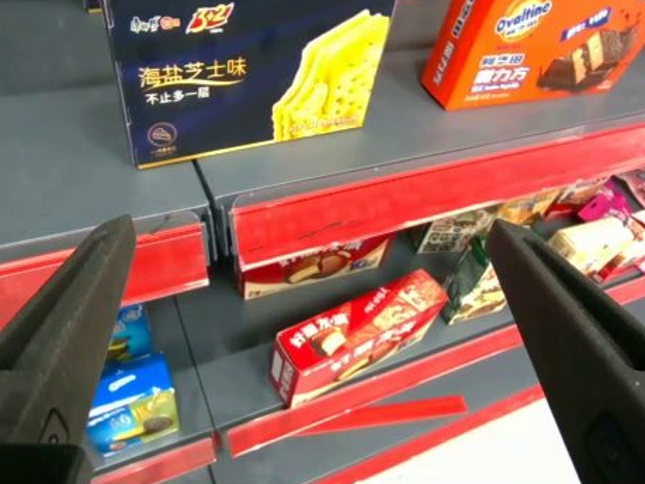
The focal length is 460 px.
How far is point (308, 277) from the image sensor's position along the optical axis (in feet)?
2.31

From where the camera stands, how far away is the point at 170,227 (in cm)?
24.8

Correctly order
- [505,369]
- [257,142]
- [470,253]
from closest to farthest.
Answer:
[257,142] < [470,253] < [505,369]

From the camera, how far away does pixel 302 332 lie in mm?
549

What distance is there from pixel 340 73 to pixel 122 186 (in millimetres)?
145

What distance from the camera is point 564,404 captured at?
9.4cm

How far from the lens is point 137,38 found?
21.2 centimetres

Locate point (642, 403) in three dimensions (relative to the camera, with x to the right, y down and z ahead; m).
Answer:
(0.049, 0.025, 0.074)

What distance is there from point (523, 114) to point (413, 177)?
125 millimetres

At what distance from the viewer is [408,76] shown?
0.38 m

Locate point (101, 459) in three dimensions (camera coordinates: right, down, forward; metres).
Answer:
(-0.259, 0.255, 0.512)

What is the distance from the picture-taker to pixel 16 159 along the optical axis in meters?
0.26

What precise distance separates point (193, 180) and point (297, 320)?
1.443ft

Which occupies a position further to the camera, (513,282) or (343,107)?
(343,107)

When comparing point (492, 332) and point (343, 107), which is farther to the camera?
point (492, 332)

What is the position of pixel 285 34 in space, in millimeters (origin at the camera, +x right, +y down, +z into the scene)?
(-20, -110, 244)

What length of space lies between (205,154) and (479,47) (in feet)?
0.65

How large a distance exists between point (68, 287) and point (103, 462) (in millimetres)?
533

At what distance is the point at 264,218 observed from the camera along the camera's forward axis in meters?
0.27

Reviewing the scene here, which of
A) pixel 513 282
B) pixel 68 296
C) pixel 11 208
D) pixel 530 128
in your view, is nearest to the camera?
pixel 68 296

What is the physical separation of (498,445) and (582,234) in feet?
2.31

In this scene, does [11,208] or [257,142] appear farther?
[257,142]

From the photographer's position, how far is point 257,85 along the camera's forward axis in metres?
0.26
